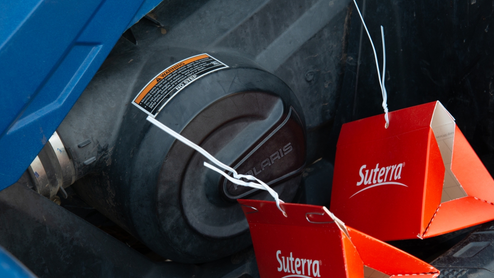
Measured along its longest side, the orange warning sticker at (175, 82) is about 3.2 inches.
